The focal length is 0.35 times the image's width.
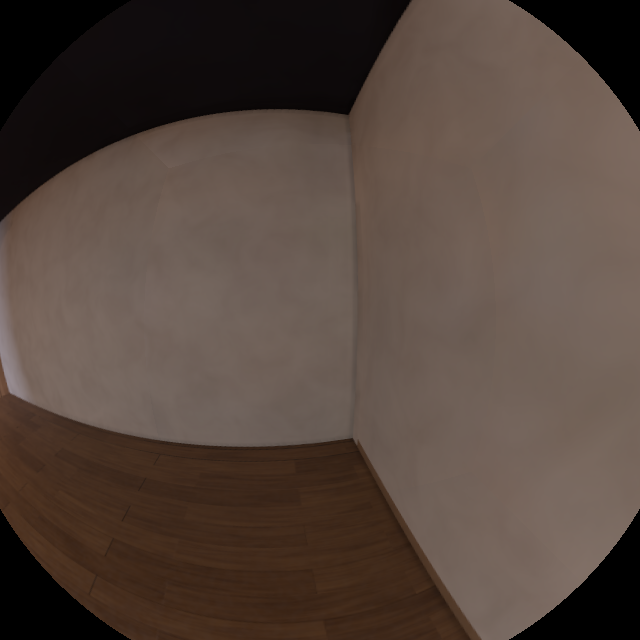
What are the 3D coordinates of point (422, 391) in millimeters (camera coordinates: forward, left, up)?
(863, -442, -308)

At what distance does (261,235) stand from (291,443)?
171.4 cm

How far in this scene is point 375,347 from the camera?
1373 mm

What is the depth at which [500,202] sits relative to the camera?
0.41 m

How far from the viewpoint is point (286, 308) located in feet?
5.22

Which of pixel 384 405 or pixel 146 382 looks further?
pixel 146 382

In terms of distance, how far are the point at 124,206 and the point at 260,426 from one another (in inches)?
88.56

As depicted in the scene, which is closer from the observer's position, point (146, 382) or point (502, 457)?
point (502, 457)

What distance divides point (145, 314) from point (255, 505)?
5.273 ft

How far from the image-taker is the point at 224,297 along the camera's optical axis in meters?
1.50

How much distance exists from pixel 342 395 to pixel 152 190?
7.719 ft

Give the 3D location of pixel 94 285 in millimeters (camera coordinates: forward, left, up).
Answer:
(1250, 2005, 307)

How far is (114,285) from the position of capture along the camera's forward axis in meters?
1.30

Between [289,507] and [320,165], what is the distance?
8.069 ft

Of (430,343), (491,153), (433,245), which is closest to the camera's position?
(491,153)

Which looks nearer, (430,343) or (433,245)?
(433,245)

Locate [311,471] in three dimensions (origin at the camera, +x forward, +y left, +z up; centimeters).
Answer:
(142.3, 6.4, -114.3)

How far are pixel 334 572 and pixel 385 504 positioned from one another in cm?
58.2

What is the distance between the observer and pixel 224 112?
124.5 cm

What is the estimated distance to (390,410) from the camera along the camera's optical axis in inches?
45.45

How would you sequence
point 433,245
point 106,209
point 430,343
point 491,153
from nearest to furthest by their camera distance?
point 491,153 → point 433,245 → point 430,343 → point 106,209

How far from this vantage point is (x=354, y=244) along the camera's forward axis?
5.297 feet

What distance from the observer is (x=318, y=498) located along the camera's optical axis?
3.781ft
